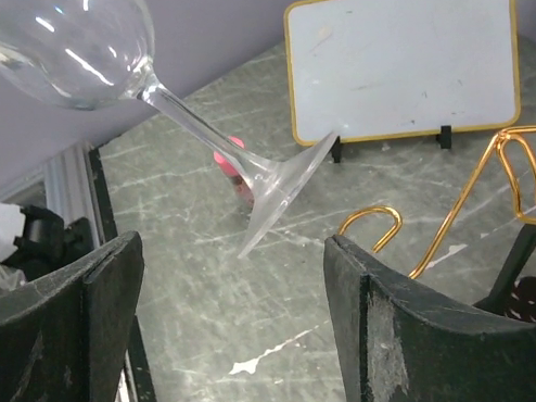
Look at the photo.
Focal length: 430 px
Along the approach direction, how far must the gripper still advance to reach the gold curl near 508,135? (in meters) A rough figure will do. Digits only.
0.10
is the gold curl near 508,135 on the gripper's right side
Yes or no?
Yes
